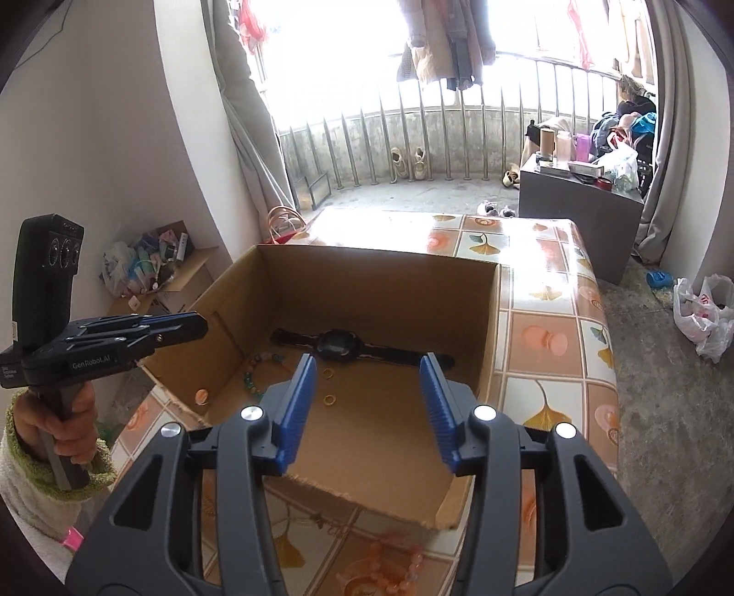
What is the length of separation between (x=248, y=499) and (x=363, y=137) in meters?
2.256

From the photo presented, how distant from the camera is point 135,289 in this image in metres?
0.839

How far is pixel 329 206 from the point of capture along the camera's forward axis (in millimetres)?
1959

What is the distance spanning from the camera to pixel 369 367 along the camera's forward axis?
12.13 inches

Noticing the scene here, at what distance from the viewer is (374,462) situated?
0.734ft

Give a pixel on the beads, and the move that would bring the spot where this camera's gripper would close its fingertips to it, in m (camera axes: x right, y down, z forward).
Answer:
(255, 372), offset (-0.145, 0.066, 0.196)

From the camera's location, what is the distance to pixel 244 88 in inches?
35.63

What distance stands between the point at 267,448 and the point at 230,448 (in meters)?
0.011

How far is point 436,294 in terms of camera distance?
0.931 feet

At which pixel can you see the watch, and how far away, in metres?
[337,346], 0.322 metres

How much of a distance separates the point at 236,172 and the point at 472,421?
124.3 cm

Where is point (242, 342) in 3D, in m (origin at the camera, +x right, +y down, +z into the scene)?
(-0.166, 0.067, 0.339)

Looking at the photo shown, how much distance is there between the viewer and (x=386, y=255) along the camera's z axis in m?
0.283

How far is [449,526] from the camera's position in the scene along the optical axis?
3.70 inches

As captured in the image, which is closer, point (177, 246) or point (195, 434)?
point (195, 434)

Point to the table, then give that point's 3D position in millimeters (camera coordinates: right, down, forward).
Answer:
(546, 339), at (212, 58, 285)

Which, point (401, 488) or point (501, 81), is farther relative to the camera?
point (501, 81)

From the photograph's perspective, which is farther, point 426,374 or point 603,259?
point 603,259

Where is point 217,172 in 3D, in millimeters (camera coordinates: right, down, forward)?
(-587, -462, 906)

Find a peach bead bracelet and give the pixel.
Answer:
(395, 566)

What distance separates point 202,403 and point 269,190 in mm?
1059
